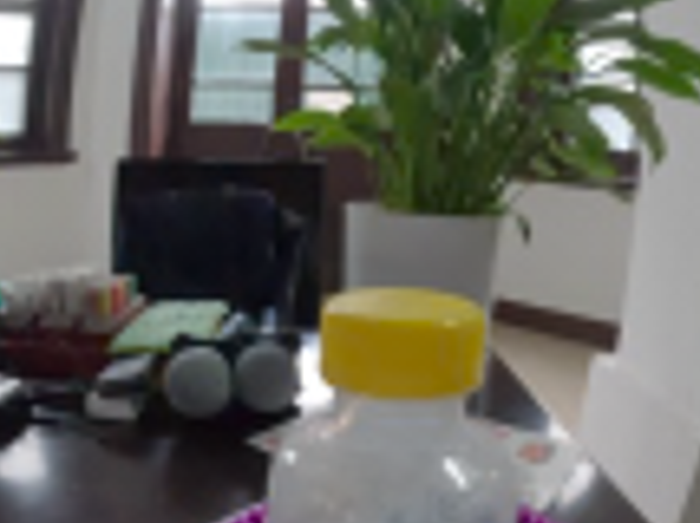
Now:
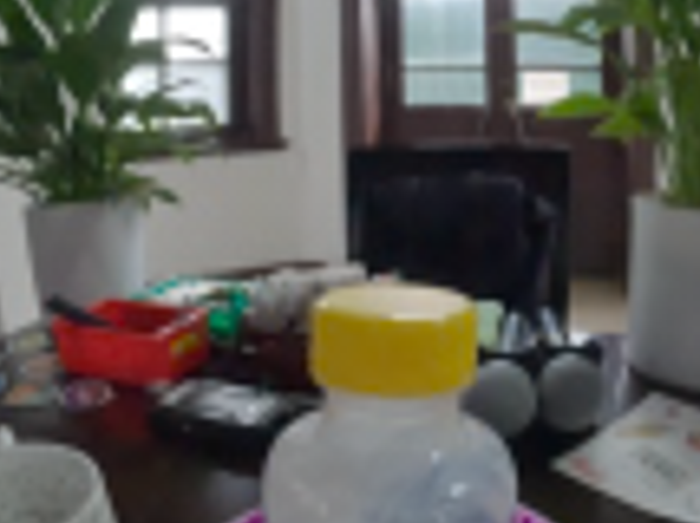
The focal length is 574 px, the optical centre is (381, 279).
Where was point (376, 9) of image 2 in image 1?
[174, 24]
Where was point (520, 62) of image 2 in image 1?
[306, 81]
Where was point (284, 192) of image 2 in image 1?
[67, 204]
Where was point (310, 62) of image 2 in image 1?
[105, 73]
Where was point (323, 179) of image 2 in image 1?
[108, 193]
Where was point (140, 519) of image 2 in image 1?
out of view
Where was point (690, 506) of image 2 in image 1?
hidden
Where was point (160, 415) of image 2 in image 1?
out of view
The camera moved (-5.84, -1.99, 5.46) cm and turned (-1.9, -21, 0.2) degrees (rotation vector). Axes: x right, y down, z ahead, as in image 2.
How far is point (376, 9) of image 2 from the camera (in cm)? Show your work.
In image 1: (174, 24)
Lens distortion: too large to triangulate
Depth by eye ≈ 336.6 cm
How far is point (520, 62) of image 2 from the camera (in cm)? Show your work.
In image 1: (306, 81)
Lens distortion: too large to triangulate
Depth by eye ≈ 333.3 cm
